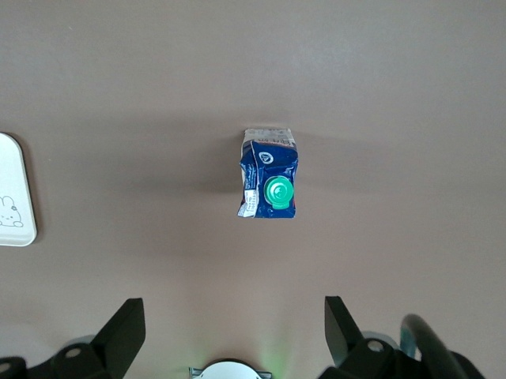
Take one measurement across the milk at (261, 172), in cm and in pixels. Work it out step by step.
True size ~ 6.2 cm
Edge pixels: (241, 171), (296, 174)
Size in pixels = sqrt((296 - 241)**2 + (174 - 171)**2) = 55 px
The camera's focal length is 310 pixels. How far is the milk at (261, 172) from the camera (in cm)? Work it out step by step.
Depth = focal length * true size / size in pixels = 310 * 6.2 / 55 = 34.9 cm
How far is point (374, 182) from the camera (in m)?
0.532
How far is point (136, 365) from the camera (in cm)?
69.4
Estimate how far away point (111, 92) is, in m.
0.498
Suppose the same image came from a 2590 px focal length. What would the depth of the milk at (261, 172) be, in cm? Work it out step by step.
Depth = focal length * true size / size in pixels = 2590 * 6.2 / 55 = 292.0 cm
